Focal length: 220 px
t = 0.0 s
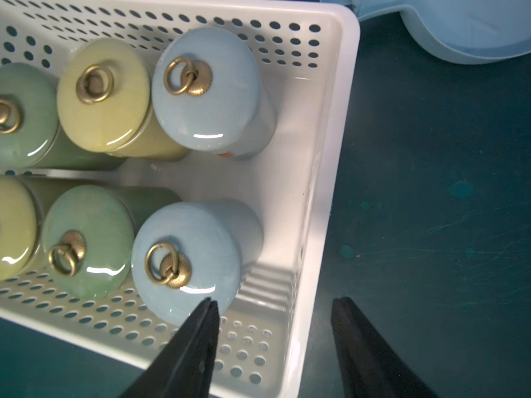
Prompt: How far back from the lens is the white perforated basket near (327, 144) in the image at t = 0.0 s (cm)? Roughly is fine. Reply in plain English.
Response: Looks like 15 cm.

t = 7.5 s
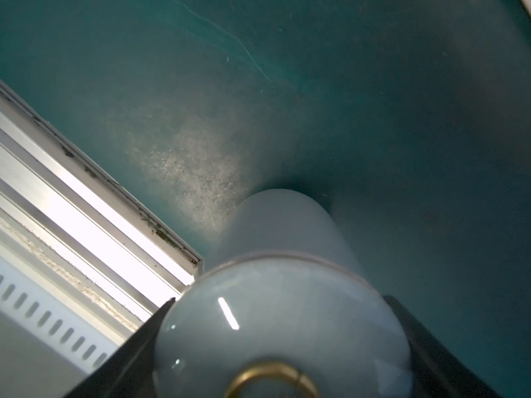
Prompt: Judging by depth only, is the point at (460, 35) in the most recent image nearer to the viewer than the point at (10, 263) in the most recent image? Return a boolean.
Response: true

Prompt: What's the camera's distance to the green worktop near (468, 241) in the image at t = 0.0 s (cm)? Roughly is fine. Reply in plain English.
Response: It's 20 cm away.

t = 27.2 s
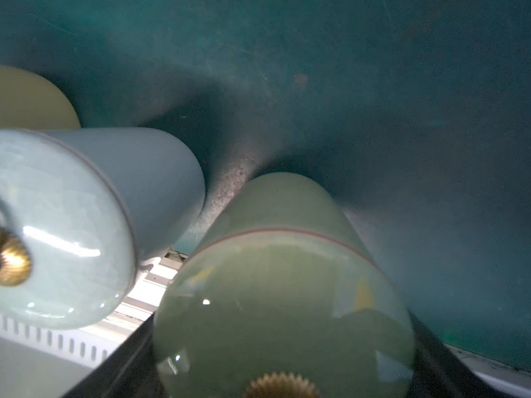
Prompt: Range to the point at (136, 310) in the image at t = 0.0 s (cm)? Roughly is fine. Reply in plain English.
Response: About 21 cm.

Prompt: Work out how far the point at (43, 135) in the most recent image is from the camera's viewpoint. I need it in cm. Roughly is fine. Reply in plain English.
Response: About 8 cm.

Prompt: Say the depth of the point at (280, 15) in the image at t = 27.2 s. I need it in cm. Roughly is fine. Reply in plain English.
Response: It's 14 cm away.

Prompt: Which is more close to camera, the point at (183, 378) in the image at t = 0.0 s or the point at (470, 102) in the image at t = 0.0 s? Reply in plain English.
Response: Should be the point at (183, 378) in the image at t = 0.0 s.

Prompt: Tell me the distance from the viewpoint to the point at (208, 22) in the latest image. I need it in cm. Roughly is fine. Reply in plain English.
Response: It's about 14 cm away.

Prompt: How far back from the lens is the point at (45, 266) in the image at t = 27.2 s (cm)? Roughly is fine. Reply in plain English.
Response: Roughly 8 cm from the viewpoint.

